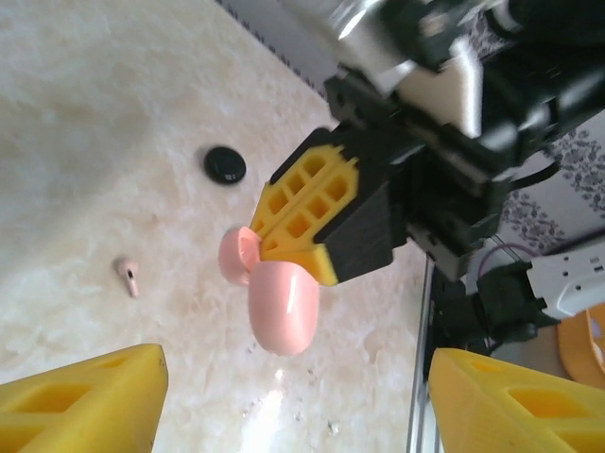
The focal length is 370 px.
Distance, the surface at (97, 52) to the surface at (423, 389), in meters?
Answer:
Approximately 0.546 m
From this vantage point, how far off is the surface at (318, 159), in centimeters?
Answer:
Approximately 17.2 cm
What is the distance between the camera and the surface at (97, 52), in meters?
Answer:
Approximately 0.399 m
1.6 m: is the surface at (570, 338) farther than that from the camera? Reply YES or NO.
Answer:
NO
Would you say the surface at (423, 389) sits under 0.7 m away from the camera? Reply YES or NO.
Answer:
YES
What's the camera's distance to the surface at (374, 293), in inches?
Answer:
Approximately 19.1 in
